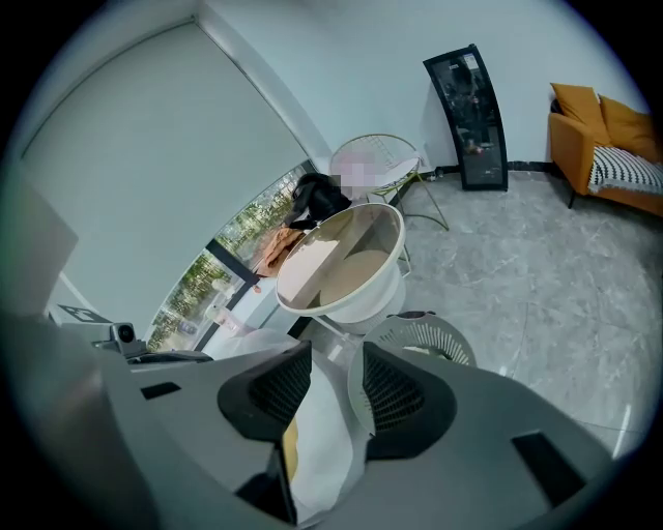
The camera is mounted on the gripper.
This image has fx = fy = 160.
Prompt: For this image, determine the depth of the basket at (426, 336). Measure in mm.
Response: 465 mm

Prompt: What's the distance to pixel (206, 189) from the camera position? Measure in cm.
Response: 67.9 cm

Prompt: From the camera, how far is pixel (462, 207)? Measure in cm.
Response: 94.3 cm

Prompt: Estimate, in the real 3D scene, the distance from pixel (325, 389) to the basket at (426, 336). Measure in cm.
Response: 36.7 cm

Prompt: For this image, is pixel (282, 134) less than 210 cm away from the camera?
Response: Yes

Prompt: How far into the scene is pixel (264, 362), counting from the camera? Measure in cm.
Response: 7.2 cm

